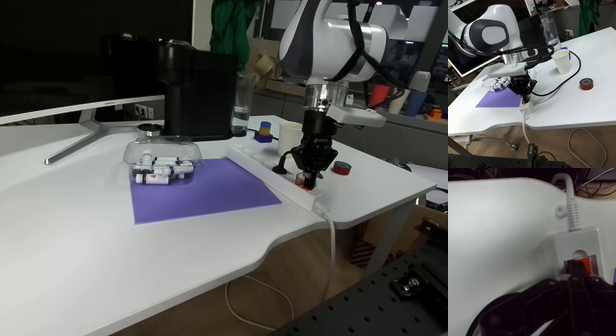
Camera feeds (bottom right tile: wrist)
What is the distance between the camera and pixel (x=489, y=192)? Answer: approximately 19.5 centimeters
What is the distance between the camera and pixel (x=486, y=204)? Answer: approximately 19.7 centimeters
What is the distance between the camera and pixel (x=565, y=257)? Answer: approximately 17.2 centimeters
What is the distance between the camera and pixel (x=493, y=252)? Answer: approximately 20.4 centimeters
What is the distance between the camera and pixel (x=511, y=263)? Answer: approximately 20.6 centimeters
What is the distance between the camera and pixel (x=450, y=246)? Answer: approximately 20.2 centimeters
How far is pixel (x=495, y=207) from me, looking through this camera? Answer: approximately 19.7 centimeters
